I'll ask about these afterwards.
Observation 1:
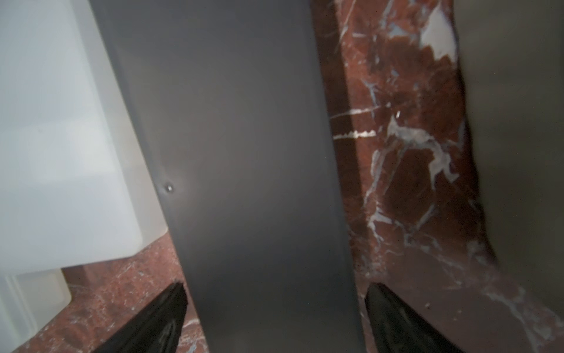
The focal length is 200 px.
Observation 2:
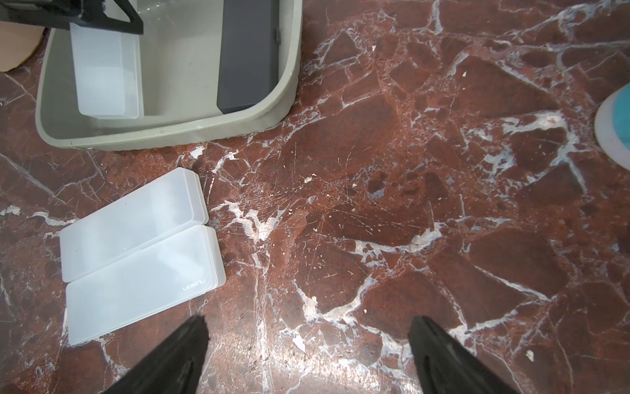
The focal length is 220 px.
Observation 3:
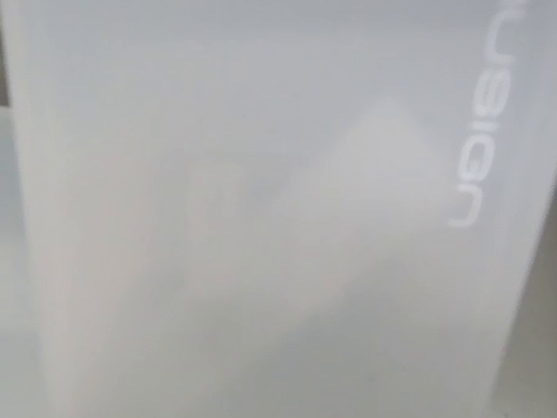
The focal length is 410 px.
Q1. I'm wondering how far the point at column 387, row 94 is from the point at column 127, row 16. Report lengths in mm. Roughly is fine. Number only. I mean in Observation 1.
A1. 103

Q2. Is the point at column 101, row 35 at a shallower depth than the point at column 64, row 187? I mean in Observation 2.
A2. yes

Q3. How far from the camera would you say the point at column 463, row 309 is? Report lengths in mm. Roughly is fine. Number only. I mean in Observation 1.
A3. 109

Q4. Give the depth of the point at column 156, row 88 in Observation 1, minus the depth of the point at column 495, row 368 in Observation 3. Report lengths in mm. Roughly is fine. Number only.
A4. -33

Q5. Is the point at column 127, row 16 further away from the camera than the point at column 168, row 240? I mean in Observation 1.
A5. no

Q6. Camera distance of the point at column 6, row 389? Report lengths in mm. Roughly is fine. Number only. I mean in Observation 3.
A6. 88

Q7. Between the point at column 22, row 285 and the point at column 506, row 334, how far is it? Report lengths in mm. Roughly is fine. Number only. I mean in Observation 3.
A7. 116

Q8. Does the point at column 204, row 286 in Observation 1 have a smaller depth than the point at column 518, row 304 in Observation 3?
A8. yes

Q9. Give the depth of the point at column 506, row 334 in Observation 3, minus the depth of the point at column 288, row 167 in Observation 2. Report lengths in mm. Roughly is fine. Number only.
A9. -158

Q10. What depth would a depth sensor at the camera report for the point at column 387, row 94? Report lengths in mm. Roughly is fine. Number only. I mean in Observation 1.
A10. 89

